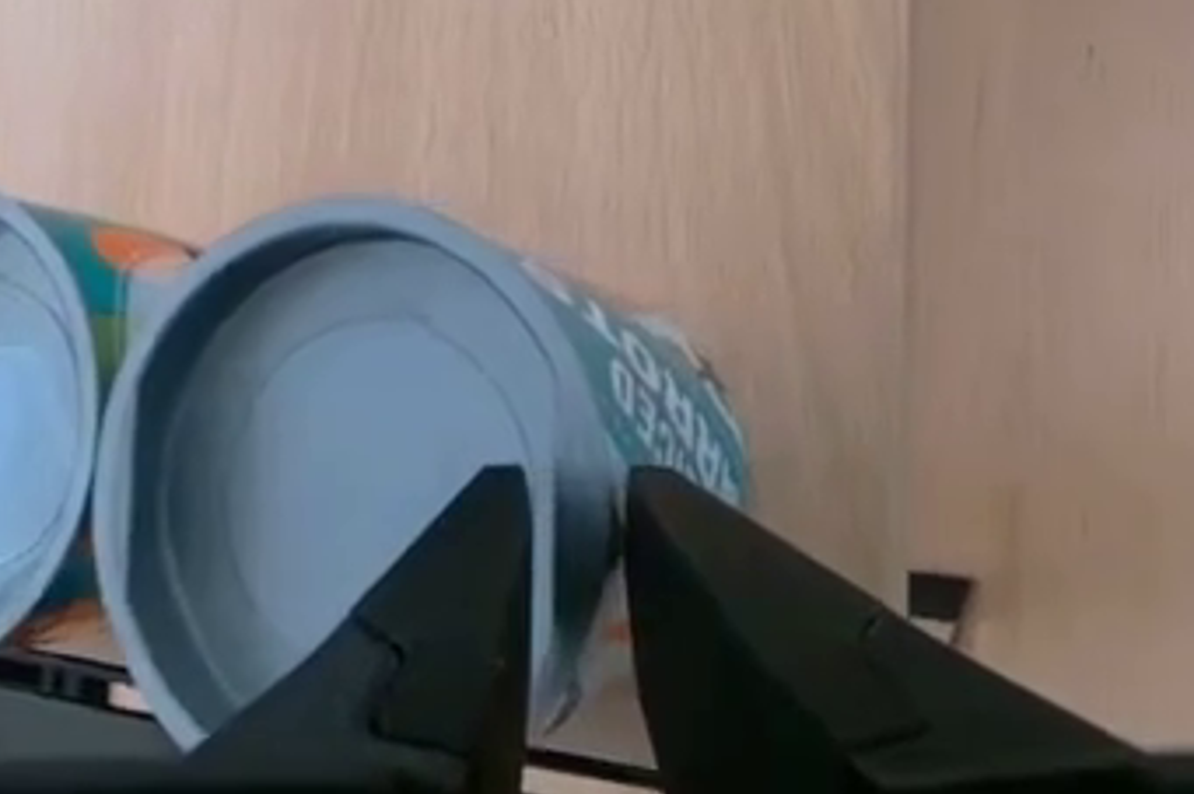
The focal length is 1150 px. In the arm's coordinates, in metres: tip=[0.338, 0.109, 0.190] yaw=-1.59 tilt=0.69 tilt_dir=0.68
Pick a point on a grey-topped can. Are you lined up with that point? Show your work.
Grey-topped can: at (316, 459)
Where the gripper would land if lowered straight down: (599, 529)
Offset right in the picture ≈ -0.026 m
Offset up in the picture ≈ 0.006 m
Picture right, in the arm's axes = (cos(yaw), sin(yaw)) = (cos(-1.59), sin(-1.59)) = (-0.019, -1.000)
Picture up, in the arm's axes = (-sin(yaw), cos(yaw)) = (1.000, -0.019)
Move = offset right × picture right + offset up × picture up = -0.026 × (-0.019, -1.000) + 0.006 × (1.000, -0.019) = (0.006, 0.026) m
Target = tip + move = (0.338, 0.109) + (0.006, 0.026) = (0.344, 0.135) m
Distance to move = √(0.006² + 0.026²) = 0.027 m
Lined up (within 0.02 m)? 0.027 ≥ 0.02, so no
